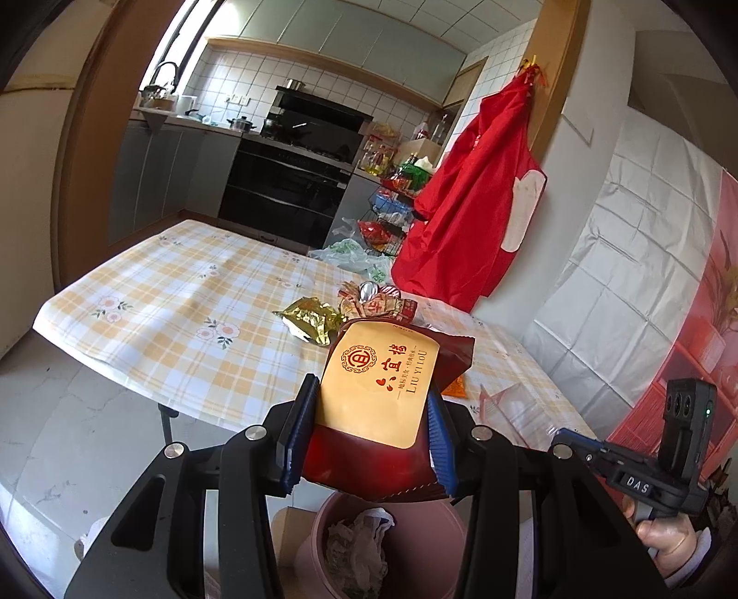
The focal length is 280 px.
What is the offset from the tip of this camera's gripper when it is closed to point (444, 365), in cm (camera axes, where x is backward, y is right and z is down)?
(-0.5, 3.9, -0.5)

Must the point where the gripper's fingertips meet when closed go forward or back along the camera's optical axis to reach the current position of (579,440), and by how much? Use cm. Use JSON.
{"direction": "forward", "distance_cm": 4.0}

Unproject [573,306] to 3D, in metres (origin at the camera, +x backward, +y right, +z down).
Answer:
(-0.880, 0.792, 0.001)

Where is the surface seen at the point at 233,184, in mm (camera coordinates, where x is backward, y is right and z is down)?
(-1864, -1023, -939)

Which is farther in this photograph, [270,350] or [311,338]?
[311,338]

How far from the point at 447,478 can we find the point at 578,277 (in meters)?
1.132

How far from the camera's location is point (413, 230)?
111.1cm

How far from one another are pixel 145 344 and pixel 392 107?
9.034 feet

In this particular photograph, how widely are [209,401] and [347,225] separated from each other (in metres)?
1.622

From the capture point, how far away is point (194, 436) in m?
0.651

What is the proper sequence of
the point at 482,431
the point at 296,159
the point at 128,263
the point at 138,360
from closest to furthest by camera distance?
the point at 482,431 → the point at 138,360 → the point at 128,263 → the point at 296,159

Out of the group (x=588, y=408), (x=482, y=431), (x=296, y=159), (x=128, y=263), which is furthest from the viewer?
(x=296, y=159)

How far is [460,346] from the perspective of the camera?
0.470 feet

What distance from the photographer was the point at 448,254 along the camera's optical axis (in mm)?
834

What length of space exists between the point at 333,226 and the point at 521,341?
158.5 cm

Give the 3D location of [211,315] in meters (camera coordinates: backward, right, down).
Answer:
(-0.411, -0.250, 0.015)

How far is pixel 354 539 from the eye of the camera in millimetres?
393

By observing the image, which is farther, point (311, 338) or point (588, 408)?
point (588, 408)

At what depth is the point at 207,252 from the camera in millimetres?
580

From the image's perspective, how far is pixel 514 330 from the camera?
40.43 inches

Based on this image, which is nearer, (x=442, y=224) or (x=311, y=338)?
(x=311, y=338)

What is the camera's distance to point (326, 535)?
37.0cm

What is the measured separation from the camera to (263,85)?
1.904 m

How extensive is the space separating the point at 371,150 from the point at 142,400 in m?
2.252

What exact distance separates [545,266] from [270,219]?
1.904 metres

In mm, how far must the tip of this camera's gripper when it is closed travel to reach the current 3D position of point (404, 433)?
38

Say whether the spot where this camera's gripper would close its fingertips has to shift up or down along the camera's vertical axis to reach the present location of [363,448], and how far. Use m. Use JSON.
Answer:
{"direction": "down", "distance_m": 0.019}
